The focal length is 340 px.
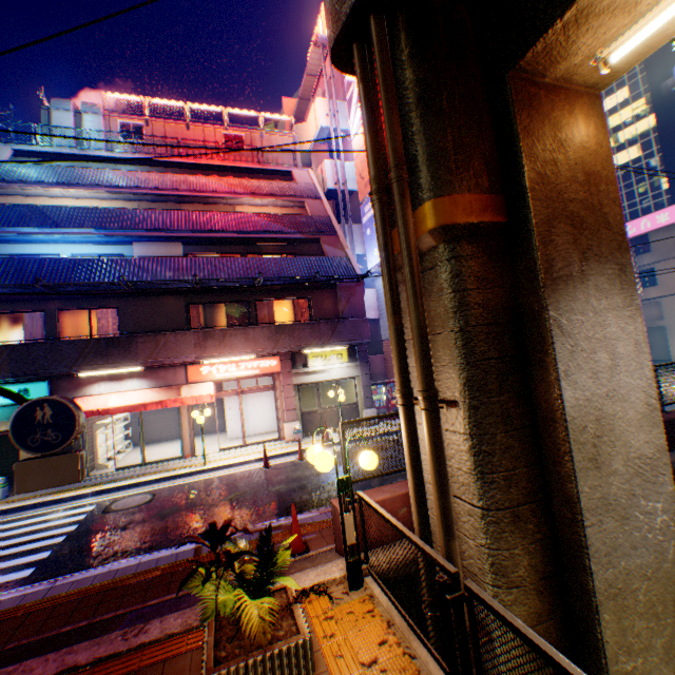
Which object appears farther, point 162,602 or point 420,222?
point 162,602

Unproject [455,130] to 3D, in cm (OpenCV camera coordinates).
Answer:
(135, -238, 387)

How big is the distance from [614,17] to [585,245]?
6.99 ft

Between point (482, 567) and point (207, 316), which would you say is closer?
point (482, 567)

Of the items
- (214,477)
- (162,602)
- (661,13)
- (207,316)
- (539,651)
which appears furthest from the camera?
(207,316)

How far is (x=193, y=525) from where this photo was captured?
839 cm

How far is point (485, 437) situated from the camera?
145 inches

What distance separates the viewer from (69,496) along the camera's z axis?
37.6 ft

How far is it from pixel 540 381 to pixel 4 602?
9.10 m

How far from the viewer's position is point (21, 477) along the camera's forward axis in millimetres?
3143

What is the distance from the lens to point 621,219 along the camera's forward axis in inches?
163

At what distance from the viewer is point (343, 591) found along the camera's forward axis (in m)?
4.77

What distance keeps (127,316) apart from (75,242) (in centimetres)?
500

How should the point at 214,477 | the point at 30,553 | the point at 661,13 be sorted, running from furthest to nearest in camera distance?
the point at 214,477 → the point at 30,553 → the point at 661,13

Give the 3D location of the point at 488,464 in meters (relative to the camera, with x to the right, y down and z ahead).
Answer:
(1.64, 1.38, 3.66)

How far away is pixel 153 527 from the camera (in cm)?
855

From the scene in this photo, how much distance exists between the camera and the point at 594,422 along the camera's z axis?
11.8ft

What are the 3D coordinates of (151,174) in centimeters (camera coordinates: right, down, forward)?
(-1044, -914, 1892)

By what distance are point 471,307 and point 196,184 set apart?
65.7 ft

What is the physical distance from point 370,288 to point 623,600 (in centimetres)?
2176

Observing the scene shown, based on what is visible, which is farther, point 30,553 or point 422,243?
point 30,553

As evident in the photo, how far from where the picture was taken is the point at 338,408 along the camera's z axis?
1686 centimetres

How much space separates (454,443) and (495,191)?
9.83 ft
